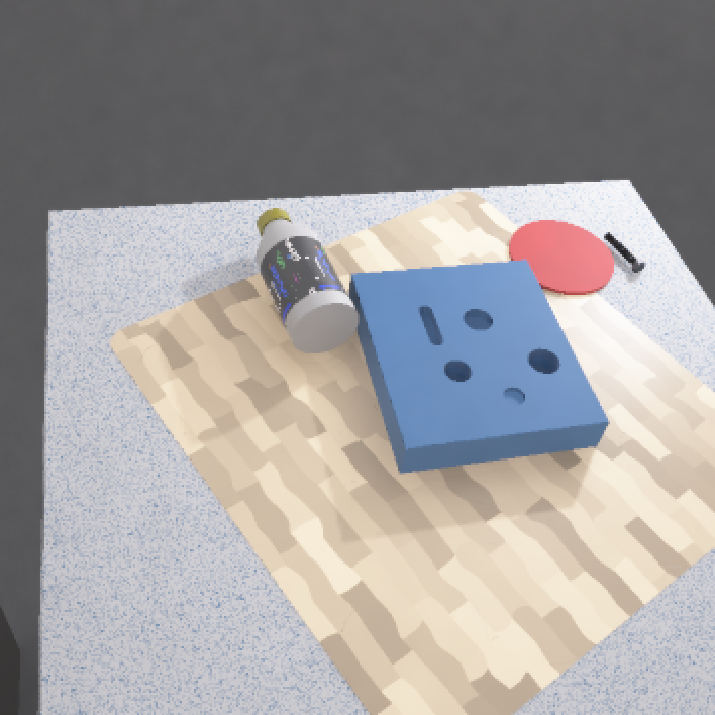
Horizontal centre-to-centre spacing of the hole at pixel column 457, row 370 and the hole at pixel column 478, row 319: 0.06 m
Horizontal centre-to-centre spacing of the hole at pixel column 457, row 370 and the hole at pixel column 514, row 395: 0.05 m
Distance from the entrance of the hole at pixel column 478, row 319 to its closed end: 0.01 m
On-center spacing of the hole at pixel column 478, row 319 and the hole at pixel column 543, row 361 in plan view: 0.06 m
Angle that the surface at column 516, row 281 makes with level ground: 0 deg
